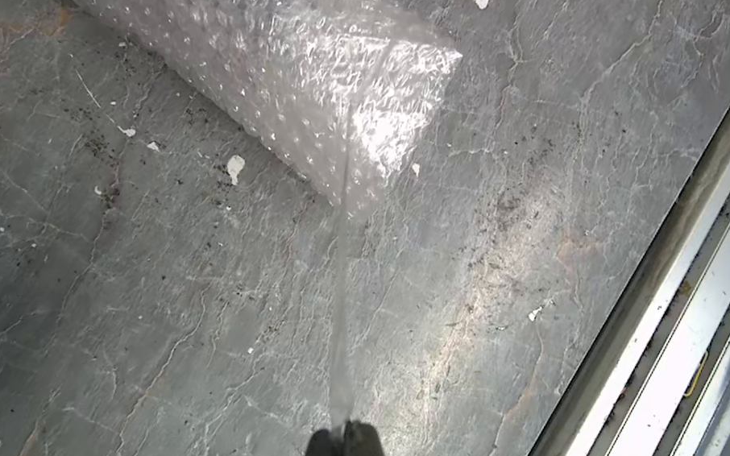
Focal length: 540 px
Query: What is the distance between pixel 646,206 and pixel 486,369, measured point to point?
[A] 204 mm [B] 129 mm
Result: B
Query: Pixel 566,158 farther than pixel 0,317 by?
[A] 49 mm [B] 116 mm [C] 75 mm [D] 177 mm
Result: C
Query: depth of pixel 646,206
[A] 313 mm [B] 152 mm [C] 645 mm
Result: A
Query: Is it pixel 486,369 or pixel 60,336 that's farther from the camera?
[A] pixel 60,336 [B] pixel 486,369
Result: B
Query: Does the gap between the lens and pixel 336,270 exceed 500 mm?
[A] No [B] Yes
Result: A
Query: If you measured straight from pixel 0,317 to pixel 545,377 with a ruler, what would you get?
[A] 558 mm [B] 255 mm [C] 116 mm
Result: B
